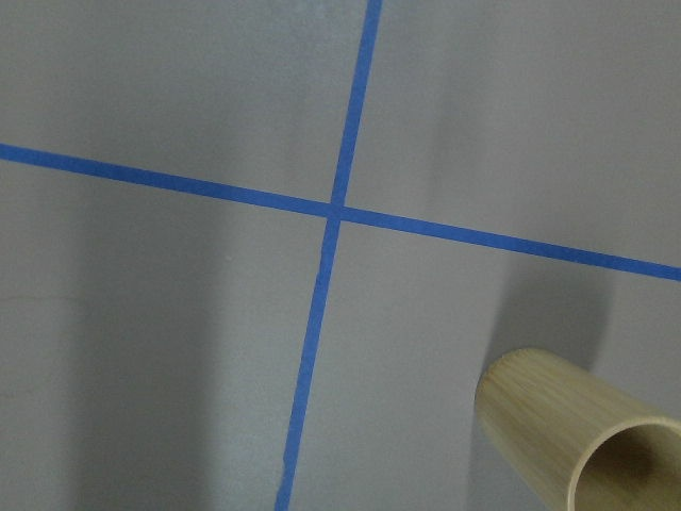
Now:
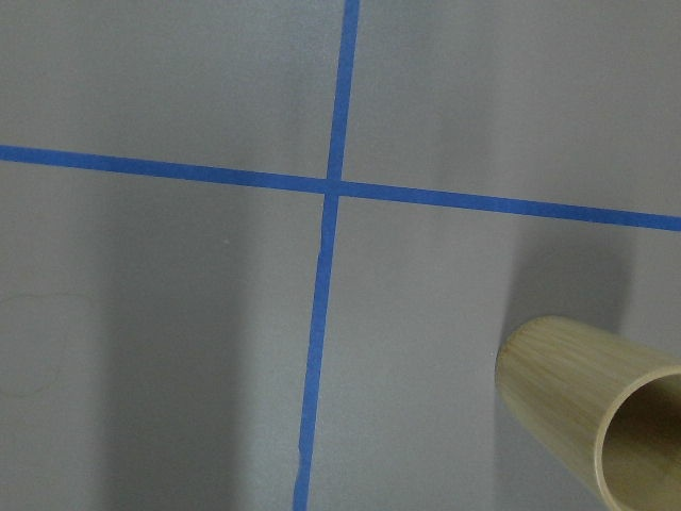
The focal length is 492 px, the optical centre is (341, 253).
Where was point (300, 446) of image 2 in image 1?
[285, 458]
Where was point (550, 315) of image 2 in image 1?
[530, 347]
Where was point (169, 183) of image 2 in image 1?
[175, 196]
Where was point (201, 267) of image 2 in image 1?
[201, 280]
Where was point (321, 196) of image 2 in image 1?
[324, 220]
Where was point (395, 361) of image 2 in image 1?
[382, 382]
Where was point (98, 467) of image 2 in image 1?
[84, 469]
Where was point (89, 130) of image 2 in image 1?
[98, 137]
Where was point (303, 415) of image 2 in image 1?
[290, 429]
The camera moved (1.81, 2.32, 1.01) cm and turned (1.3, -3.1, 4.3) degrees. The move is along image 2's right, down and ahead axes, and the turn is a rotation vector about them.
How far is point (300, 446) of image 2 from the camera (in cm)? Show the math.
Match in image 1: (285, 458)
Lens distortion: small
With the camera's turn undone = (285, 458) rotated by (-1.3, 3.1, -4.3) degrees = (327, 473)
Parallax in x = 327 - 300 = 27 px
Pixels from centre = 327 - 341 = -14 px
Depth = (focal length * move right - pixels from centre * move ahead) / parallax = (492 * 1.81 - (-14) * 1.01) / 27 = (890.52 - (-14.14)) / 27 = 904.66 / 27 = 33.5 cm
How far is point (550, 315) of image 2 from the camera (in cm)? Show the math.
Match in image 1: (530, 347)
Lens distortion: small
With the camera's turn undone = (530, 347) rotated by (-1.3, 3.1, -4.3) degrees = (569, 345)
Parallax in y = 345 - 315 = 30 px
Pixels from centre = 345 - 253 = 92 px
Depth = (focal length * move down - pixels from centre * move ahead) / parallax = (492 * 2.32 - 92 * 1.01) / 30 = (1141.44 - 92.92) / 30 = 1048.52 / 30 = 35.0 cm
